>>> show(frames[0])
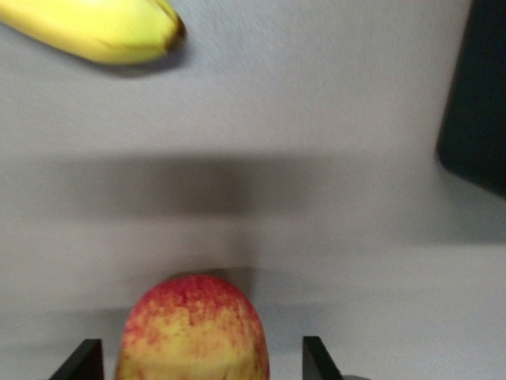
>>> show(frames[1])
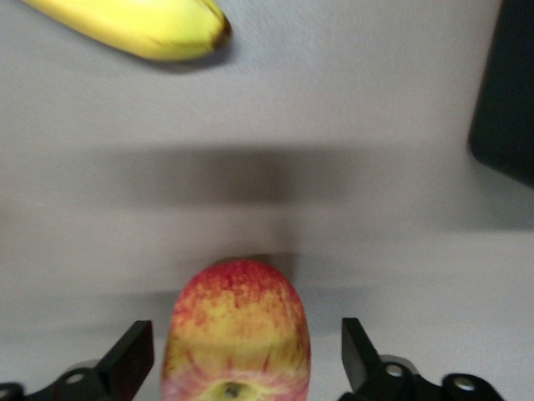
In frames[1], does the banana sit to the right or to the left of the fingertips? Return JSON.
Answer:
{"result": "left"}
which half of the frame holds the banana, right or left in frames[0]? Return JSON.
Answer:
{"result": "left"}
